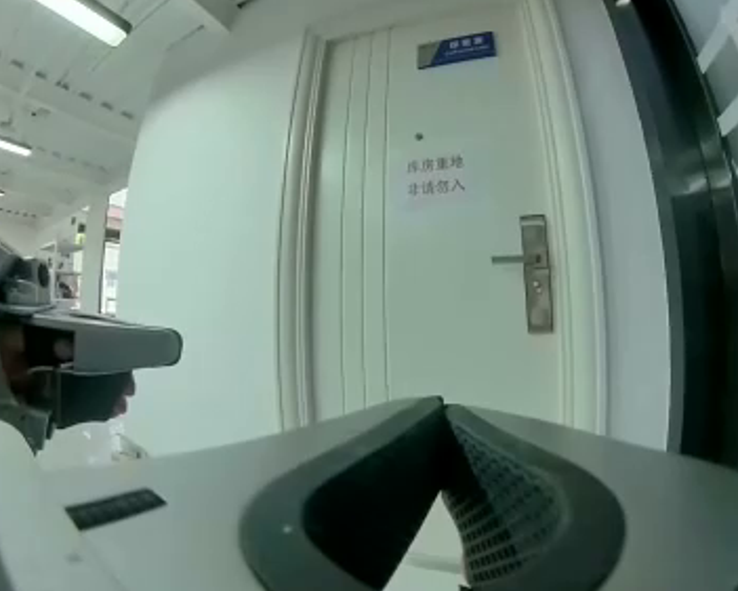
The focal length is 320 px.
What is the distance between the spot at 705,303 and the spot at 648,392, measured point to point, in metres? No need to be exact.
~0.28 metres
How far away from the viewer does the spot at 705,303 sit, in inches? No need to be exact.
~20 inches
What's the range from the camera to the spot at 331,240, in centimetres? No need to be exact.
~109 centimetres
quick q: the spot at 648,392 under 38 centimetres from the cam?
No
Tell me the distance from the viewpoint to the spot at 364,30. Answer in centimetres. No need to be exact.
~106 centimetres
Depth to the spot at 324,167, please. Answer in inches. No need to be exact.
~44 inches
